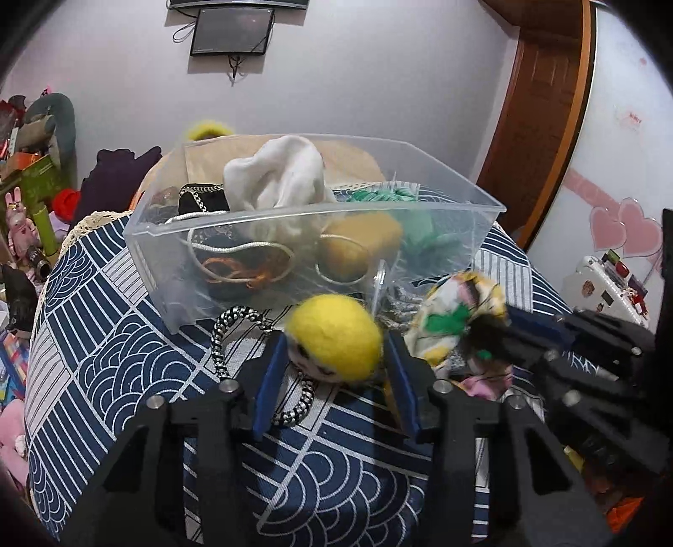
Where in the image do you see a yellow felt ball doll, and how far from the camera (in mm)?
(335, 337), 103 mm

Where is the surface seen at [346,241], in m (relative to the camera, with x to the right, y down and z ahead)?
(0.005, -0.017, 0.141)

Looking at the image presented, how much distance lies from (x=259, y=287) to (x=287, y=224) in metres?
0.04

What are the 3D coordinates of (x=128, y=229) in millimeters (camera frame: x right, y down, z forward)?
(-91, -19, 85)

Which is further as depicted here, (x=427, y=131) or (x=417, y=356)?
(x=427, y=131)

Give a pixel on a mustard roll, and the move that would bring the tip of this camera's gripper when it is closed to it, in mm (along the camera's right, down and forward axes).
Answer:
(358, 244), offset (12, -50, 14)

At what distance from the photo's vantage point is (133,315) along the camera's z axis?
135 millimetres

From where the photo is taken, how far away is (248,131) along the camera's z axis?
1.23 meters

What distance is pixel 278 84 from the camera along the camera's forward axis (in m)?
1.10

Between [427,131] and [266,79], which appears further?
[427,131]

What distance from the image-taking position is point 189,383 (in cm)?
11.5

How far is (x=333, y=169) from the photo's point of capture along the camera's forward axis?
0.28 metres

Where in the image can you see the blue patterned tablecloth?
(105, 337)

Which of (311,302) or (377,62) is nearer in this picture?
(311,302)

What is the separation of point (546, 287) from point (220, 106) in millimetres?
1505

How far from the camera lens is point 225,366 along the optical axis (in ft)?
0.41

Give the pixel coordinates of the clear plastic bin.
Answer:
(295, 219)

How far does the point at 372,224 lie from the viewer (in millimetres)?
137

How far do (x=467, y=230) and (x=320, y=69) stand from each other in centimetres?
145.1

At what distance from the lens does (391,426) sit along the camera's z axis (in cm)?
11.5

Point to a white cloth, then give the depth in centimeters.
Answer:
[278, 177], 12.8 centimeters

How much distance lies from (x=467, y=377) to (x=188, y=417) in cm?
12.1
